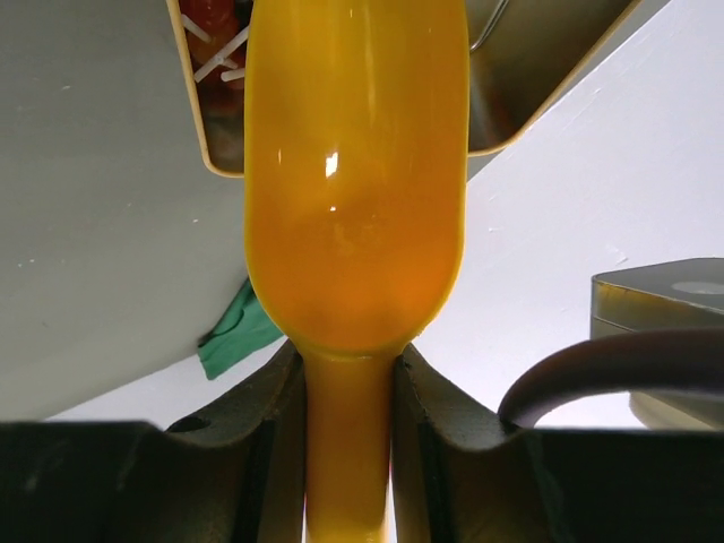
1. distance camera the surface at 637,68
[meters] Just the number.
0.402
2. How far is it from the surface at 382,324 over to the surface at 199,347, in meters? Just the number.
0.461
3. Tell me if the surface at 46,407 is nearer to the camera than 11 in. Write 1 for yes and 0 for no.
0
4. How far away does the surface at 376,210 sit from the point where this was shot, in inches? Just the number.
4.0
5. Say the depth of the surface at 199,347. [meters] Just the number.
0.519
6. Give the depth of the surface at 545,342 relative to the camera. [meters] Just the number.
0.549
